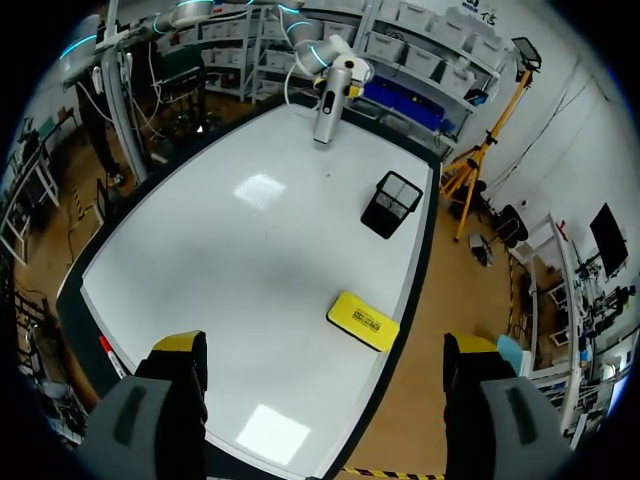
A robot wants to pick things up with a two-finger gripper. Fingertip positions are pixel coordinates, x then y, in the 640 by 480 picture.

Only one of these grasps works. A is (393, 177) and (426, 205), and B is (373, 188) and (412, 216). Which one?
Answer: B

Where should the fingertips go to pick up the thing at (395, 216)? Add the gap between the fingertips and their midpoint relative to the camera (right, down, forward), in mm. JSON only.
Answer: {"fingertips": [[375, 186], [413, 213]], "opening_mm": 90, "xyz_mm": [131, -85, 377]}

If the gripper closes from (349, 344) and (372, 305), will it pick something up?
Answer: Yes

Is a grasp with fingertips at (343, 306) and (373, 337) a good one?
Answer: No

